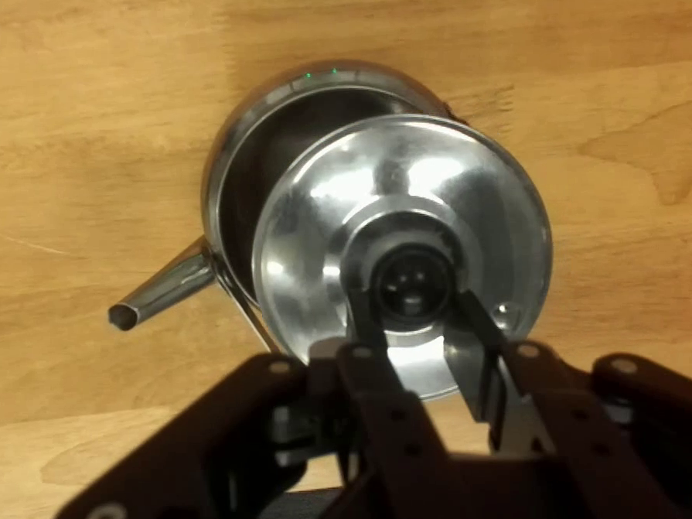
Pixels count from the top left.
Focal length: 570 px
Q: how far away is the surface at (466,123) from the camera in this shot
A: 277 millimetres
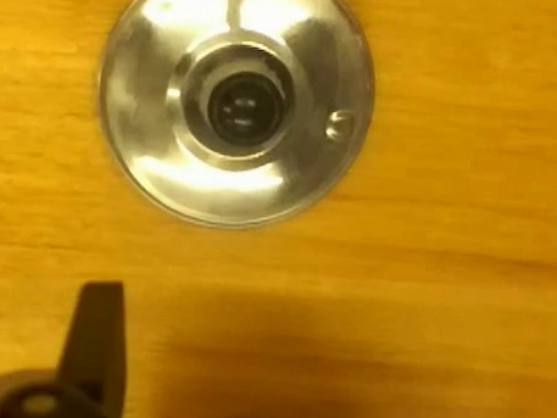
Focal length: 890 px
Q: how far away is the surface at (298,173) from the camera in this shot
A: 314 millimetres
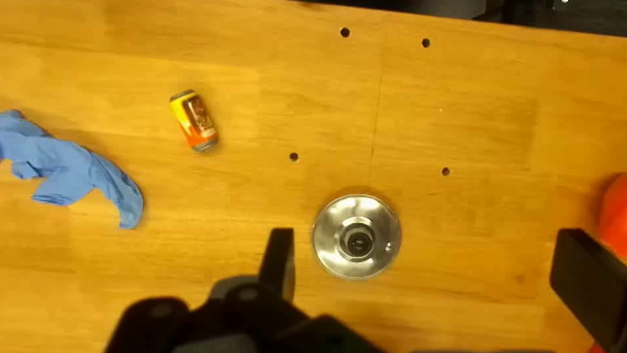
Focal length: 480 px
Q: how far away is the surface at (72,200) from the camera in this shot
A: 513 millimetres
